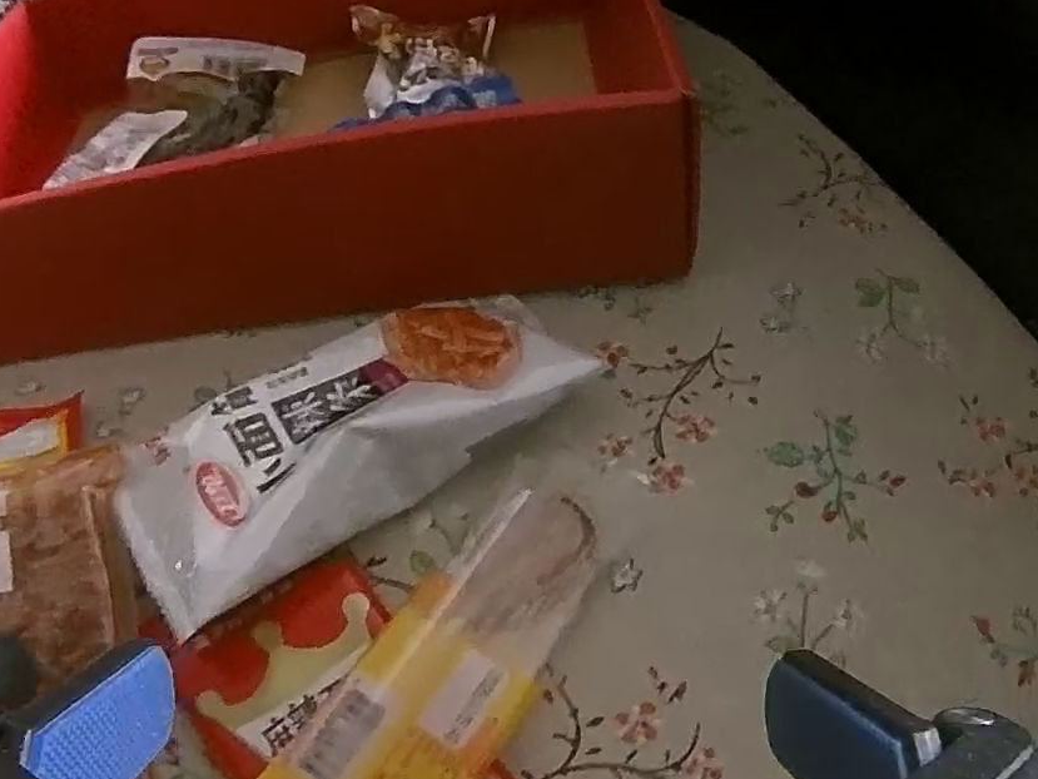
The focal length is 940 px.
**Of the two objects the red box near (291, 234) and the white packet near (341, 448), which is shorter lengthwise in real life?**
The white packet

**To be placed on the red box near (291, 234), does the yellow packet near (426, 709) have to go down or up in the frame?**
Up

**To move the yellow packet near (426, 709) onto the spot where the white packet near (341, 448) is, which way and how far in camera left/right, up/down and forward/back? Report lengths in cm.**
Left by 2.3 cm / up by 6.0 cm / forward by 2.5 cm

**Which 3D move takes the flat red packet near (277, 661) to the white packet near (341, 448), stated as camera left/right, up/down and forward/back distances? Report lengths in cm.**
Right by 1.6 cm / up by 5.4 cm / forward by 0.8 cm

